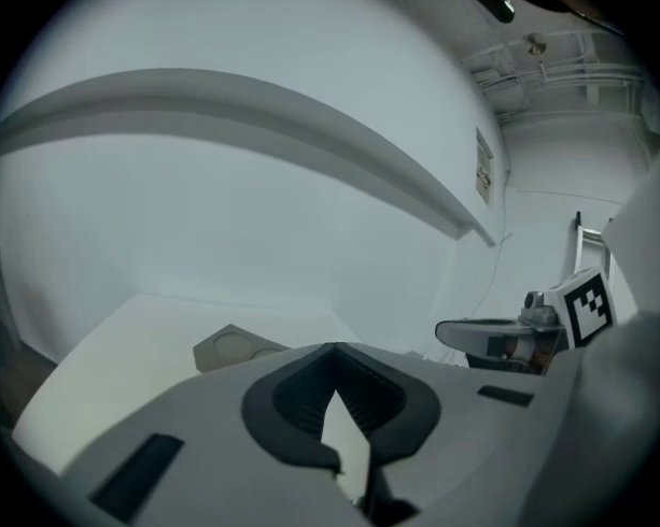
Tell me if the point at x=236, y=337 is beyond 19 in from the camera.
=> No.
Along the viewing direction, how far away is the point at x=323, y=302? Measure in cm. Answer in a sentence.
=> The distance between the lens and the point at x=323, y=302 is 70.7 cm.
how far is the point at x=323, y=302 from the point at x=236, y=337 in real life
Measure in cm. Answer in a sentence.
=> The actual distance between the point at x=236, y=337 and the point at x=323, y=302 is close to 43.6 cm.
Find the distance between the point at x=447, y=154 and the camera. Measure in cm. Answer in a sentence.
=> Along the camera's viewing axis, the point at x=447, y=154 is 62.9 cm out.
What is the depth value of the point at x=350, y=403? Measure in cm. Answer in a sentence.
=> The distance between the lens and the point at x=350, y=403 is 7.9 cm.
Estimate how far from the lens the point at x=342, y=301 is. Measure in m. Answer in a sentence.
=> The distance from the camera to the point at x=342, y=301 is 0.749 m.
